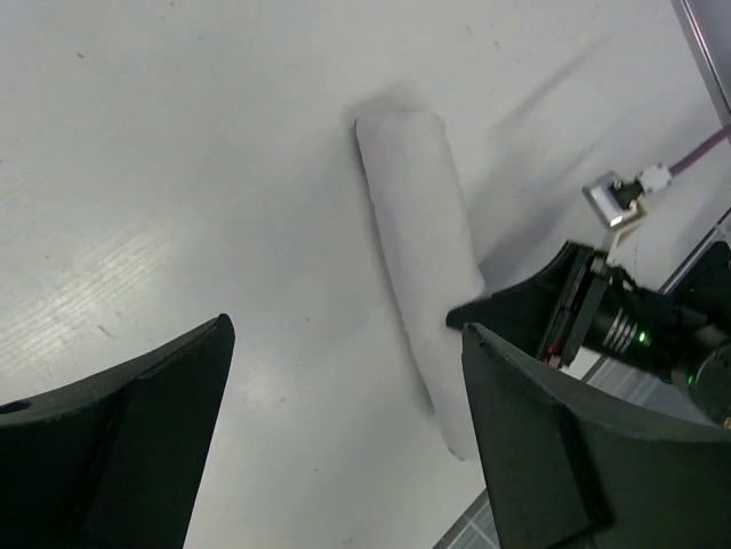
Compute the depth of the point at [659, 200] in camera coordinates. The point at [659, 200] lies at roughly 56.7 cm from the camera.
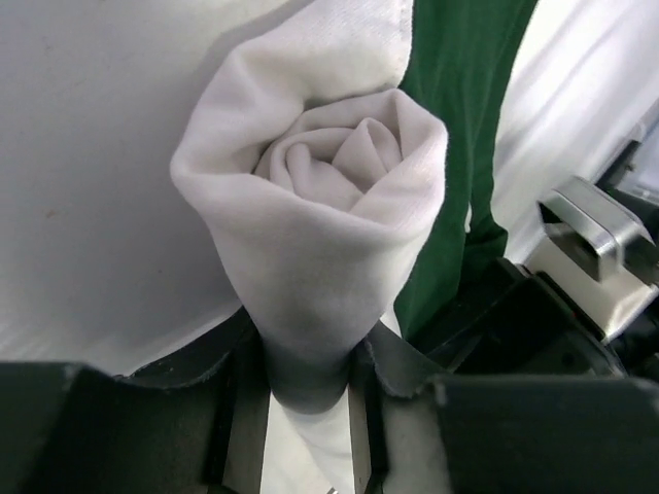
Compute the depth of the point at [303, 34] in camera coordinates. The point at [303, 34] lies at roughly 10.3 cm from the camera.
